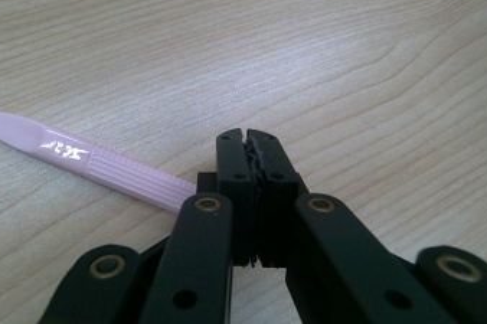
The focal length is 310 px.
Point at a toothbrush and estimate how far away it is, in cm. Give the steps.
Pixel: (46, 143)
Opposite edges: (42, 160), (54, 128)
Size in pixels = √((54 − 42)² + (160 − 128)²) = 34 px
True size ≈ 1.2 cm
Depth = focal length × true size ÷ size in pixels = 310 × 1.2 ÷ 34 = 10.9 cm
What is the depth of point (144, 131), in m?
0.12
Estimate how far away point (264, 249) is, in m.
0.08
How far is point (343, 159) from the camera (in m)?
0.13
